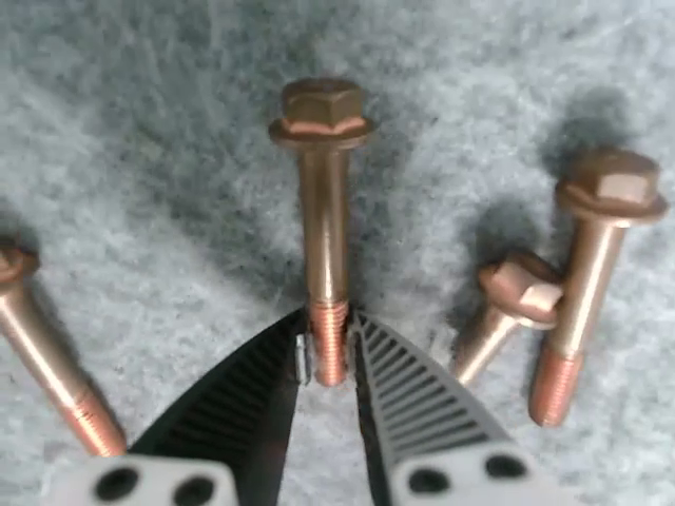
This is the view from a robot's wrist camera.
The spot at (83, 222) — depth?
Options: 113 millimeters | 466 millimeters | 230 millimeters
Answer:
113 millimeters
From the spot at (83, 222), how far is the spot at (350, 393)?
Options: 81 millimeters | 146 millimeters
Answer:
81 millimeters
What is the distance between the camera and the spot at (102, 264)?
Options: 118 millimeters | 179 millimeters | 416 millimeters | 273 millimeters
Answer:
118 millimeters
How far back from the lens is the spot at (350, 393)?
Options: 133 millimeters | 65 millimeters | 32 millimeters | 271 millimeters
Answer:
133 millimeters
Depth to the spot at (39, 36), please.
Options: 57 millimeters | 96 millimeters
Answer:
96 millimeters
Straight-line distance, the spot at (102, 264) to the spot at (404, 470)?
Options: 45 millimeters | 167 millimeters | 87 millimeters
Answer:
87 millimeters
Depth order question: does the spot at (320, 42) come after the spot at (404, 470) going away from the camera?
Options: Yes | No
Answer:
Yes
